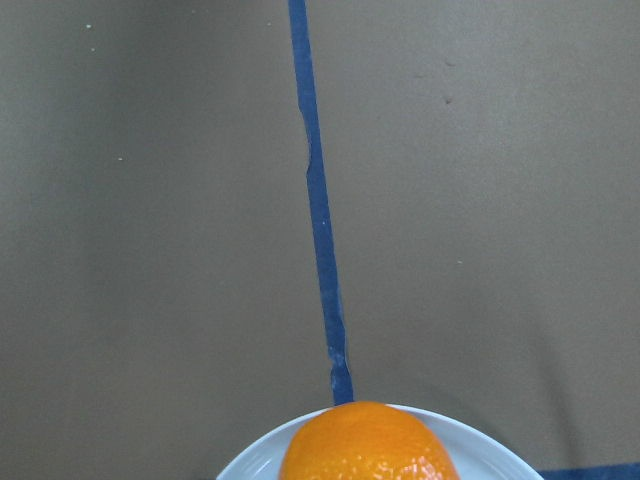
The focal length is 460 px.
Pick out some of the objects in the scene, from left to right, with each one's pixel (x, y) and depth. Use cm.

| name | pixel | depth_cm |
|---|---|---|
| blue tape strip | [341, 383] | 23.0 |
| orange fruit | [361, 440] | 18.4 |
| white plate | [475, 455] | 20.4 |

